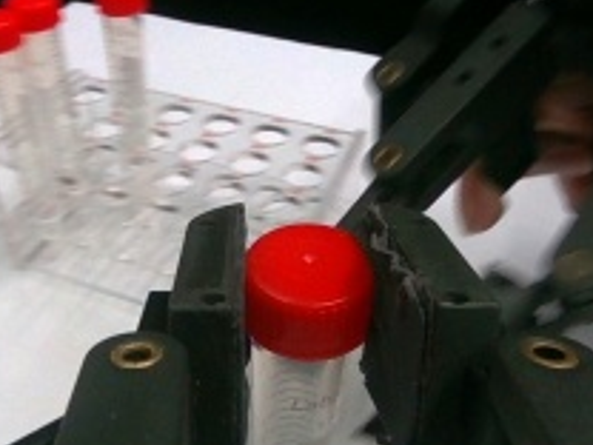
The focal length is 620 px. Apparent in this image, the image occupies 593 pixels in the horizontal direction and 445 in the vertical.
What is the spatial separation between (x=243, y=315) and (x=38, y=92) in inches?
8.34

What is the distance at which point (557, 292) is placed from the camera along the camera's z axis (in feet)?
0.366

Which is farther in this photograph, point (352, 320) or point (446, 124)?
point (446, 124)

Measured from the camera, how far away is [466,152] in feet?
0.486

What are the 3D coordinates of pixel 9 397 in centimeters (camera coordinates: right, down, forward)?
(-12.0, 7.3, 24.8)

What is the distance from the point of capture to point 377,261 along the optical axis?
3.63 inches

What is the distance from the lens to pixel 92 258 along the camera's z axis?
1.009ft

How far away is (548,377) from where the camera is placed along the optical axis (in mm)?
68

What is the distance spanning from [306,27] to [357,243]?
0.945 meters

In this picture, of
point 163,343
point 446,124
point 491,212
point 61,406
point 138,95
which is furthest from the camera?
point 138,95

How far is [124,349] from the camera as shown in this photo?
7.0cm

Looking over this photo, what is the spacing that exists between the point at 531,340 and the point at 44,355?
239mm

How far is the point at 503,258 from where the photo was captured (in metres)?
0.329

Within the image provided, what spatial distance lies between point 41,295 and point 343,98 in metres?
0.254

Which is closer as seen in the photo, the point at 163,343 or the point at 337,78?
the point at 163,343

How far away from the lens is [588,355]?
7.3 cm

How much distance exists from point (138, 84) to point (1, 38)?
0.230ft

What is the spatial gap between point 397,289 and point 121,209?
0.194 meters

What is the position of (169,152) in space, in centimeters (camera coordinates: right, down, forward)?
(-5.6, -3.1, 27.0)

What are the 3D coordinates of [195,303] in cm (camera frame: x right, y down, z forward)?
(-1.2, 1.0, 7.4)

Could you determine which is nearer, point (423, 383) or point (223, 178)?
point (423, 383)

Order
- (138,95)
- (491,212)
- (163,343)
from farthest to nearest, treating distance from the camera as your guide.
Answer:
(138,95) → (491,212) → (163,343)

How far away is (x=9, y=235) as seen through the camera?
28.7 cm
